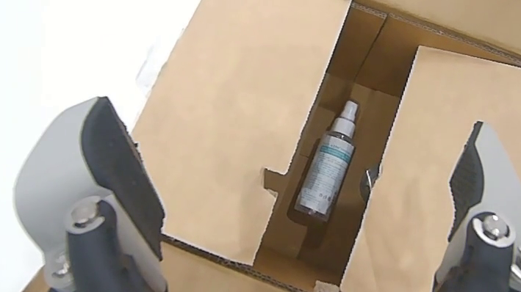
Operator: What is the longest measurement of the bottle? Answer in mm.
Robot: 139
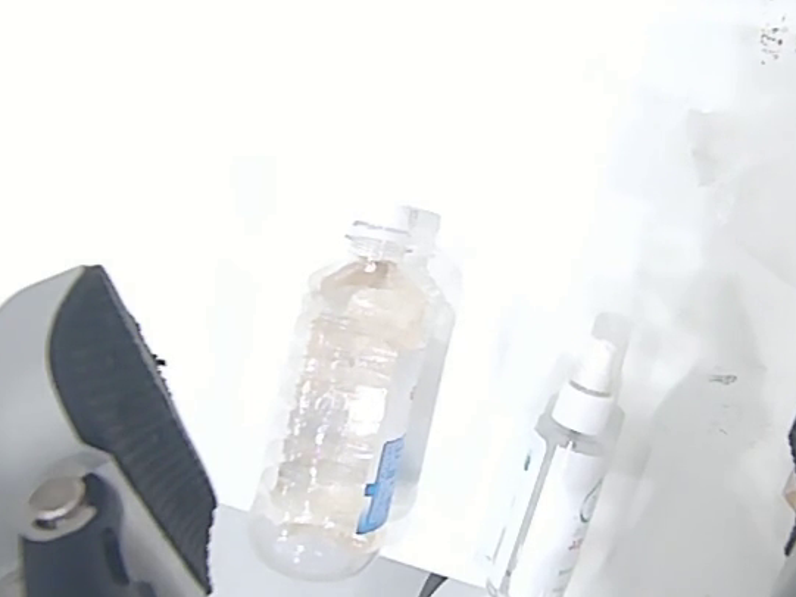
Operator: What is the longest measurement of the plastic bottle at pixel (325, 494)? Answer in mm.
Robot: 172
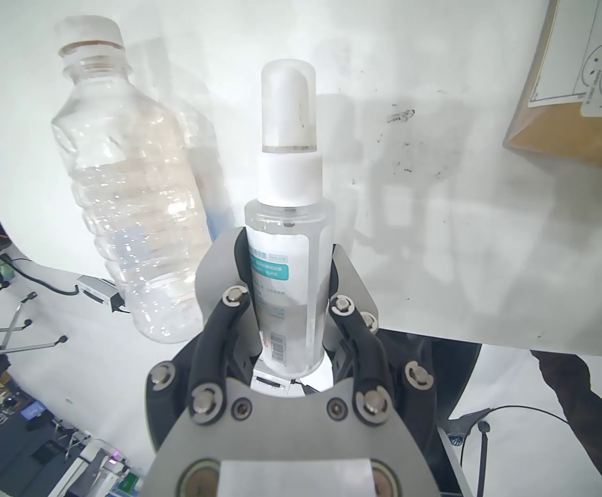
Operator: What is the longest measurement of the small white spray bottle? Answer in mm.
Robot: 146
